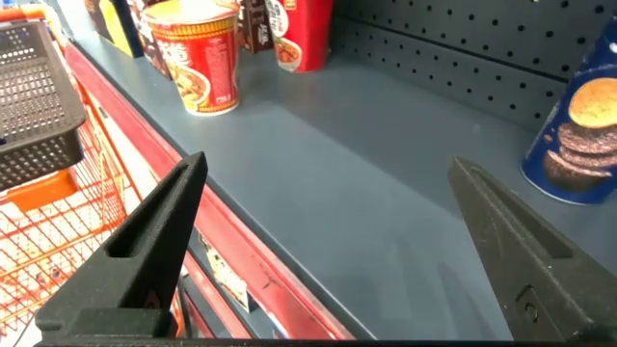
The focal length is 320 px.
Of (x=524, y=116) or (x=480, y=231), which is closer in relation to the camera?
(x=480, y=231)

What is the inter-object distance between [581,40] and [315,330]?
0.346 meters

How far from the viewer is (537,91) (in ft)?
1.055

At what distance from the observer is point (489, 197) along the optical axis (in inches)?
3.87

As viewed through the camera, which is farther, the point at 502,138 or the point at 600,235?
the point at 502,138

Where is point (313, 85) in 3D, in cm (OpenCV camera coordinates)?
(1.0, -12.2, 44.3)

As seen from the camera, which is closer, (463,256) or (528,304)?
(528,304)

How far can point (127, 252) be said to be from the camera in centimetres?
8.3

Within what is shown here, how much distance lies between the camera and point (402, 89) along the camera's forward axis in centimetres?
41.5

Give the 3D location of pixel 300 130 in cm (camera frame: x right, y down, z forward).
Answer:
(-0.7, -4.9, 37.3)

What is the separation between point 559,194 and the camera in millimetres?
275

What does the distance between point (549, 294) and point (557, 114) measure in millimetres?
245

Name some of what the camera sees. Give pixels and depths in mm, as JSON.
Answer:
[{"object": "blue cookie tube", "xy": [578, 135], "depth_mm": 241}, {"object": "grey shelf", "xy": [366, 183], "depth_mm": 307}]

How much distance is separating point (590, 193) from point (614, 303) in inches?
10.28

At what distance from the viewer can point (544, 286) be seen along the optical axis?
0.244 feet

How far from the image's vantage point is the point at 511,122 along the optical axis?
354mm

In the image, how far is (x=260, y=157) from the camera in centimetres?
33.9

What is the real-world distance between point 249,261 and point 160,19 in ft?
0.818
